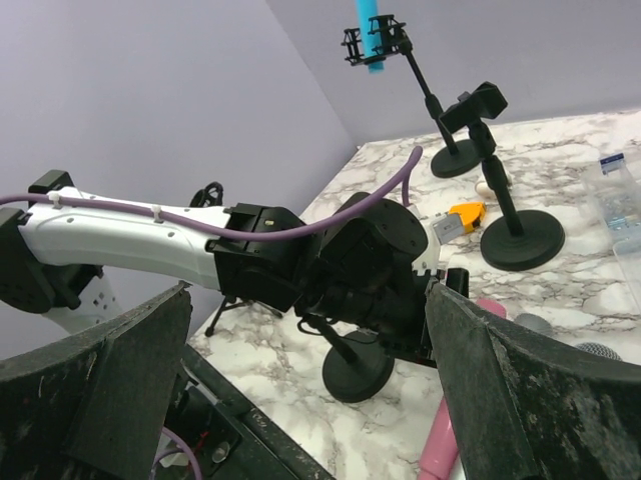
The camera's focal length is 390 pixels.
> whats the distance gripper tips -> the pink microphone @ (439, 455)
0.329 m
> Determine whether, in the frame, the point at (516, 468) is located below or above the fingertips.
below
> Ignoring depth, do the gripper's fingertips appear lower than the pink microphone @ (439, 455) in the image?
no
